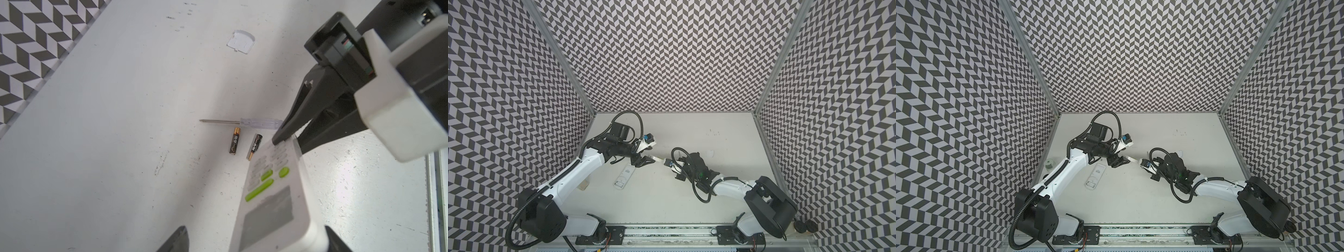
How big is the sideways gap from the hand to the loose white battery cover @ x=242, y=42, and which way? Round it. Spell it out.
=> One centimetre to the left
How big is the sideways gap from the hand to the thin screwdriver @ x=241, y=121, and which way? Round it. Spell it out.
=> One centimetre to the left
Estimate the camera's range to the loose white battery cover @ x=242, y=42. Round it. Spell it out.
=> Thirty-nine centimetres
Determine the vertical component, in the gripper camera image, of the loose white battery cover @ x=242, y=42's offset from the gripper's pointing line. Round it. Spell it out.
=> Seven centimetres up
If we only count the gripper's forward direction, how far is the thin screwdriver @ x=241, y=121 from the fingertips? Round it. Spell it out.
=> Twenty-three centimetres
